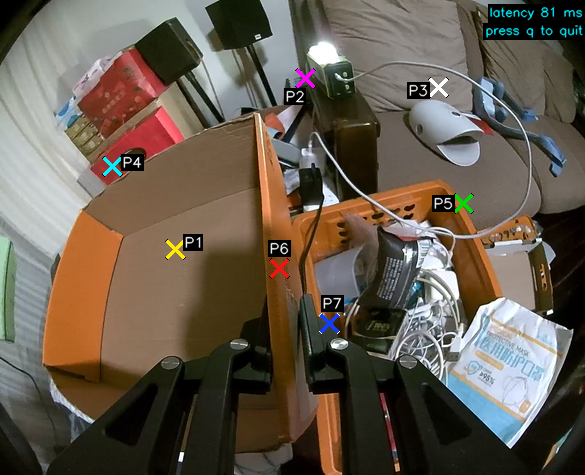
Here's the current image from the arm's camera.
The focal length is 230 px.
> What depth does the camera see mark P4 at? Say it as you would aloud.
Fifty-five centimetres
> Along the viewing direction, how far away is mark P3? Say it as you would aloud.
Forty-eight centimetres
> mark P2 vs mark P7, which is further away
Mark P2
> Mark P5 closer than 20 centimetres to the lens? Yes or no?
No
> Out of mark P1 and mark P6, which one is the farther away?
Mark P1
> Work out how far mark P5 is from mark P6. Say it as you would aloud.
Forty-six centimetres
